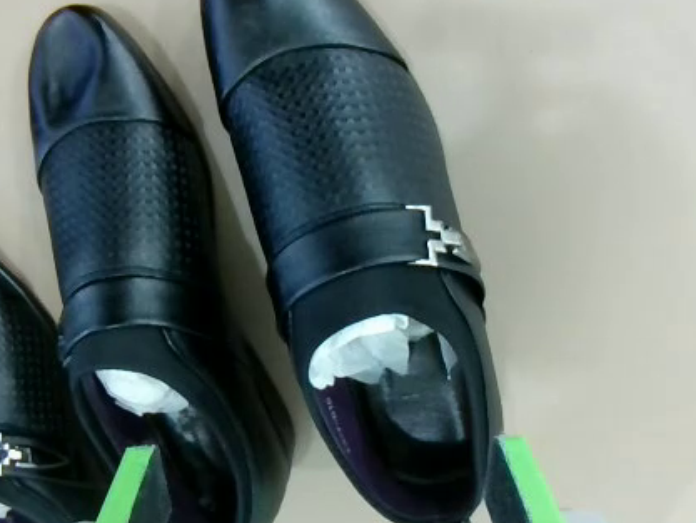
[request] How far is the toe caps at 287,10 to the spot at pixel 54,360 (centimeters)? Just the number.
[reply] 22.8
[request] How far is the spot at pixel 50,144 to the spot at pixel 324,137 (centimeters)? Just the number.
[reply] 13.4
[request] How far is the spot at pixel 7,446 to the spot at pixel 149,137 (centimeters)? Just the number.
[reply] 18.1
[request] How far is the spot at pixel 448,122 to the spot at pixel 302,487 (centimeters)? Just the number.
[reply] 21.9
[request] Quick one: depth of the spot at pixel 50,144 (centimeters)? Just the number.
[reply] 26.0
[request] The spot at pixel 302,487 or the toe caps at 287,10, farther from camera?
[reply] spot at pixel 302,487
